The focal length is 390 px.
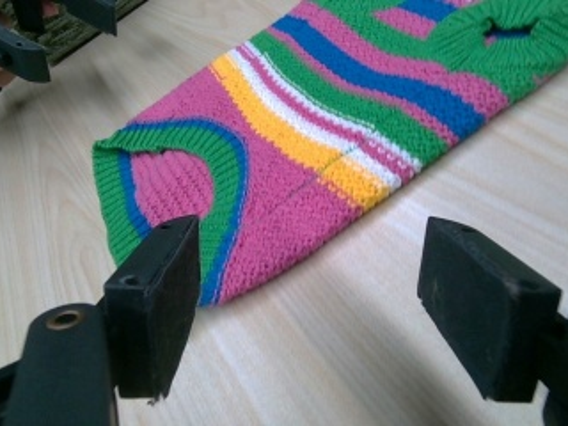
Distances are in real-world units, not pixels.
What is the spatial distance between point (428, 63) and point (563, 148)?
7.0 centimetres

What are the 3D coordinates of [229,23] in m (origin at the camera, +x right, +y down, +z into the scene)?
(-0.042, -0.146, 0.296)

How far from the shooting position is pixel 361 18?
22.5cm

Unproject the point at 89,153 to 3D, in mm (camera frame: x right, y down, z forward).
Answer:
(-134, -41, 262)

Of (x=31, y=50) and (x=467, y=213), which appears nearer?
(x=467, y=213)

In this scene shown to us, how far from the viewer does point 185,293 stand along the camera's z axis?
3.33 inches

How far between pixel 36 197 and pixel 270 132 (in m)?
0.172

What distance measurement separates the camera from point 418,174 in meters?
0.165

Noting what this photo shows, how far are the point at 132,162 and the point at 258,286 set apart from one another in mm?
126

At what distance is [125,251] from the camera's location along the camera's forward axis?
188 millimetres

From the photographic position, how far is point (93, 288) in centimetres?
18.9

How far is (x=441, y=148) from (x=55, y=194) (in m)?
0.231

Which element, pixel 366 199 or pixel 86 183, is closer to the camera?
pixel 366 199

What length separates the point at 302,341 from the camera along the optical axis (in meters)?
0.141

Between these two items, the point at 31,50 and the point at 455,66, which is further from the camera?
the point at 31,50

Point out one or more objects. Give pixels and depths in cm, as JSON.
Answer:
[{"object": "hem", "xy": [164, 178], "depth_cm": 20.6}]

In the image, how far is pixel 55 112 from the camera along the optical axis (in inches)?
12.34

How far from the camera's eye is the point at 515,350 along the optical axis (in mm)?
68
